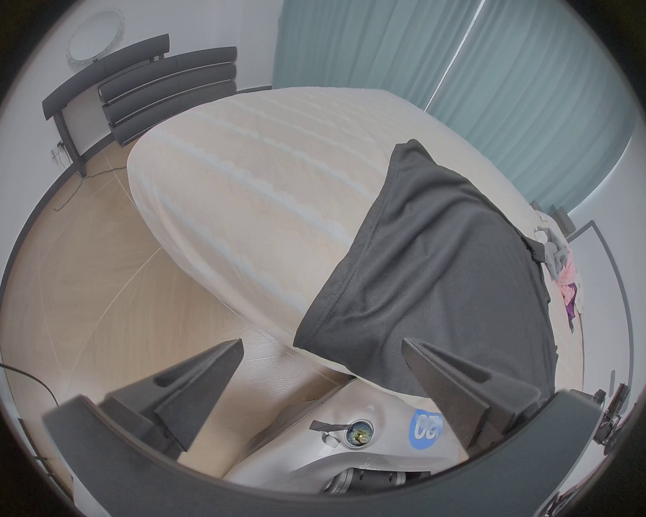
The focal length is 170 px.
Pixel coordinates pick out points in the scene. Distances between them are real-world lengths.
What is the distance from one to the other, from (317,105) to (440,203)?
0.36m

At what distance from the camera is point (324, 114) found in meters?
0.31

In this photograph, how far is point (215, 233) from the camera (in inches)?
6.07

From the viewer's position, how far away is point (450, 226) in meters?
0.21

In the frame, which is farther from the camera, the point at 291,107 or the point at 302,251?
the point at 291,107

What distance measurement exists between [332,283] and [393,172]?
0.20m

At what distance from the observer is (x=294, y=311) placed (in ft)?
0.49

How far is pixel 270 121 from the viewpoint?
0.24 metres

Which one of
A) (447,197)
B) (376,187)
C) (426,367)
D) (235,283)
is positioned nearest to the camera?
(426,367)

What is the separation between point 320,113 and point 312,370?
0.69 meters

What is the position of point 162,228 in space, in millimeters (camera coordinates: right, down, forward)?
(-243, -45, 205)

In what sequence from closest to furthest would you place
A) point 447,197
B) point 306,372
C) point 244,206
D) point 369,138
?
point 244,206 < point 447,197 < point 369,138 < point 306,372

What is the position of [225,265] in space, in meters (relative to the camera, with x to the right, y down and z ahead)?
(-0.101, 0.008, 0.169)

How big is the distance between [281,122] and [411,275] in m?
0.31

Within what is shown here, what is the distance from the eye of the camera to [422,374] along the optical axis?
68 millimetres

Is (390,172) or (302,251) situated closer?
(302,251)

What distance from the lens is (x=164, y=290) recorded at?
449mm

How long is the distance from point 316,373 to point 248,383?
8.37 inches

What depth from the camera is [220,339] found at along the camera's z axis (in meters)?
0.45

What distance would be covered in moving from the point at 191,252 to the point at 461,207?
423mm

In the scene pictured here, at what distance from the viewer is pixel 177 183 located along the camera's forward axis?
0.16 m

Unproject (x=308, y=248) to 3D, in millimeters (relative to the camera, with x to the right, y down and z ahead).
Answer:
(-13, -8, 153)

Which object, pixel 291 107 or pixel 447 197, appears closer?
pixel 447 197
